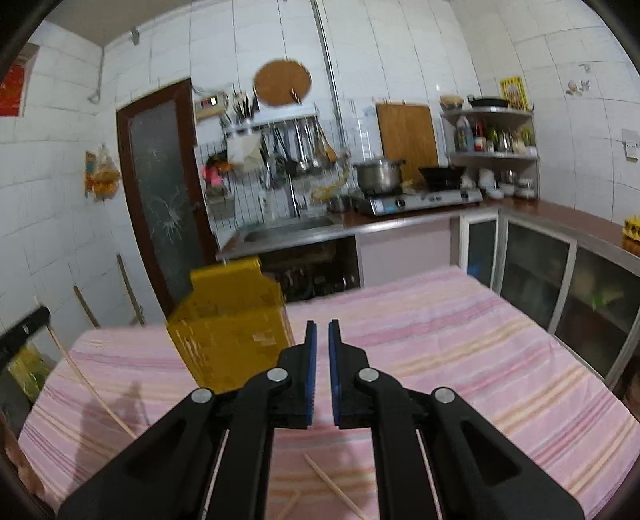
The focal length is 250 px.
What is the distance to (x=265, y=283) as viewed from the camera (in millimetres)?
337

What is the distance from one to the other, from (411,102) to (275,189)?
1156mm

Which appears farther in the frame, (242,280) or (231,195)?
(231,195)

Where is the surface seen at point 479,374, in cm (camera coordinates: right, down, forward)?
(20.9, 14.7, 25.3)

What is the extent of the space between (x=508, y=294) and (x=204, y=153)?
2133mm

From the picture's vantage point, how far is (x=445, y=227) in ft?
3.91

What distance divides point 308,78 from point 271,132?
45.7cm

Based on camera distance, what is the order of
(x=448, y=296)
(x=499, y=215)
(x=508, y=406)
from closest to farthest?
(x=508, y=406) → (x=448, y=296) → (x=499, y=215)

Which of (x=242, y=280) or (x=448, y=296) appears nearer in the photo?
(x=242, y=280)

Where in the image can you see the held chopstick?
(86, 376)

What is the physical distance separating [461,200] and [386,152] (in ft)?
1.99

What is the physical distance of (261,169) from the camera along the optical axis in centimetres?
137.9

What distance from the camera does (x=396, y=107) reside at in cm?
139.2

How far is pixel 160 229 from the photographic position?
1.47 m

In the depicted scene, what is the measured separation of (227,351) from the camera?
279mm

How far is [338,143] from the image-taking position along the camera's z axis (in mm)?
1432

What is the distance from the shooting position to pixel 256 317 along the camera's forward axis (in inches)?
10.57

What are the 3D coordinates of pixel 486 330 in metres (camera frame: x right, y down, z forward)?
(0.264, 0.108, 0.319)
